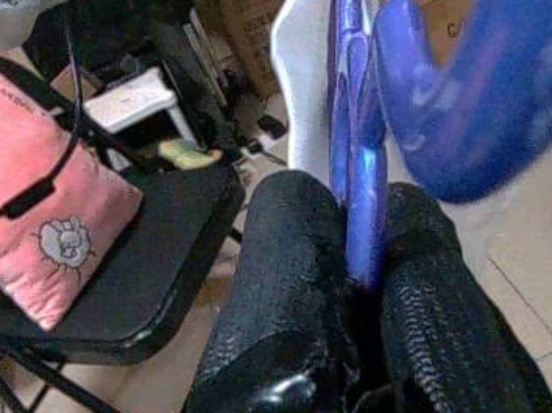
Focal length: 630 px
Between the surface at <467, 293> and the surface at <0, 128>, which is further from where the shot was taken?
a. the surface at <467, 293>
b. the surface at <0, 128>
b

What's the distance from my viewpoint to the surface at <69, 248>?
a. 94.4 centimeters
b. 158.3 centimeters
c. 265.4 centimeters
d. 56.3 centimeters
a

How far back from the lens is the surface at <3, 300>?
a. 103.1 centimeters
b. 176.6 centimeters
a

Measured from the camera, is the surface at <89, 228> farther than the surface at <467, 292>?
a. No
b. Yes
b

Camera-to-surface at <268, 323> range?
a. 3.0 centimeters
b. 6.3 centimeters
b

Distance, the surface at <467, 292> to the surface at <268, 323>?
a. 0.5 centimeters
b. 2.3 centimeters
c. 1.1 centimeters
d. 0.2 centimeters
b

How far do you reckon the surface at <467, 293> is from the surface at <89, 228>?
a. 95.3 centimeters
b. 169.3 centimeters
a

